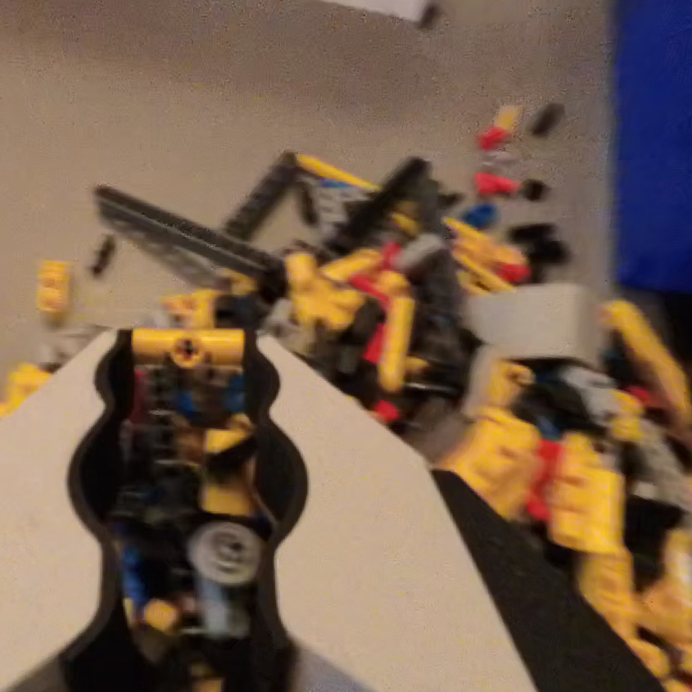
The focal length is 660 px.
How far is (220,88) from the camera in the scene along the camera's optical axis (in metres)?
0.29

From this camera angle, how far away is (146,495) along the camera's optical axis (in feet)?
0.61

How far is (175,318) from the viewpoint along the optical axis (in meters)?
0.22

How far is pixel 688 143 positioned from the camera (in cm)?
25.1

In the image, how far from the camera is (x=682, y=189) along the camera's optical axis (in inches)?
9.67

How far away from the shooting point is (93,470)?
0.302 feet

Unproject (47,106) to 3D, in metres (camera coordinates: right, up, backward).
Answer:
(-0.126, 0.100, -0.264)

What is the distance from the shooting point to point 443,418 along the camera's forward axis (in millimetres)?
187

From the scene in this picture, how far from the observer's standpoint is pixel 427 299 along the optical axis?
0.24 metres

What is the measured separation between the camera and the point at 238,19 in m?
0.31
